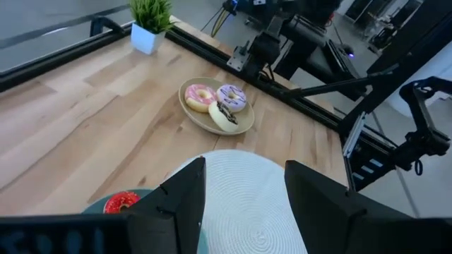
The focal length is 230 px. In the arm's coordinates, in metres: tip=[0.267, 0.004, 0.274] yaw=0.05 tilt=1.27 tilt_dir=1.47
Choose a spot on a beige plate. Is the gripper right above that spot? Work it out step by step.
Beige plate: at (201, 118)
Spot straight below the gripper: below the picture
Gap right in the picture ≈ 0.038 m
Gap up in the picture ≈ 0.358 m
Picture right, in the arm's axes = (cos(yaw), sin(yaw)) = (cos(0.05), sin(0.05)) = (0.999, 0.050)
Picture up, in the arm's axes = (-sin(yaw), cos(yaw)) = (-0.050, 0.999)
Move = gap right * picture right + gap up * picture up = 0.038 * (0.999, 0.050) + 0.358 * (-0.050, 0.999) = (0.020, 0.360) m
Goal = tip + move = (0.267, 0.004) + (0.020, 0.360) = (0.287, 0.364) m
Length of the move = sqrt(0.020^2 + 0.360^2) = 0.361 m
Lined up (within 0.02 m)? 0.361 >= 0.02, so no
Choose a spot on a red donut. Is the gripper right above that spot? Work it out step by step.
Red donut: at (124, 198)
Spot straight below the gripper: below the picture
Gap right in the picture ≈ -0.057 m
Gap up in the picture ≈ 0.117 m
Picture right, in the arm's axes = (cos(yaw), sin(yaw)) = (cos(0.05), sin(0.05)) = (0.999, 0.050)
Picture up, in the arm's axes = (-sin(yaw), cos(yaw)) = (-0.050, 0.999)
Move = gap right * picture right + gap up * picture up = -0.057 * (0.999, 0.050) + 0.117 * (-0.050, 0.999) = (-0.063, 0.114) m
Goal = tip + move = (0.267, 0.004) + (-0.063, 0.114) = (0.204, 0.118) m
Length of the move = sqrt((-0.063)^2 + 0.114^2) = 0.130 m
Lined up (within 0.02 m)? 0.130 >= 0.02, so no
